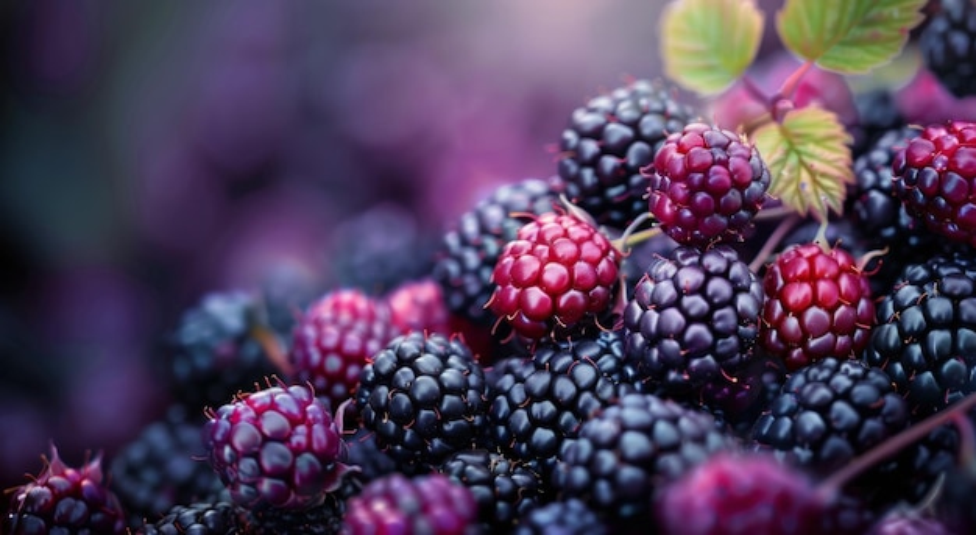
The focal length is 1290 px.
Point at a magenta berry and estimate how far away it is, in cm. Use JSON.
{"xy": [276, 448], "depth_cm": 18.6}
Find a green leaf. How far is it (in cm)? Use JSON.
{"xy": [808, 159], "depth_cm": 21.4}
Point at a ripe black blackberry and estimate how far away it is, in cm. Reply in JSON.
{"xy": [839, 426], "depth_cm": 17.8}
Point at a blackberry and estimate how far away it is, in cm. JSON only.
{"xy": [635, 454], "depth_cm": 17.1}
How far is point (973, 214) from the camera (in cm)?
19.3
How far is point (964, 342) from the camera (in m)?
0.187
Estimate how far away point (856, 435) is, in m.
0.178
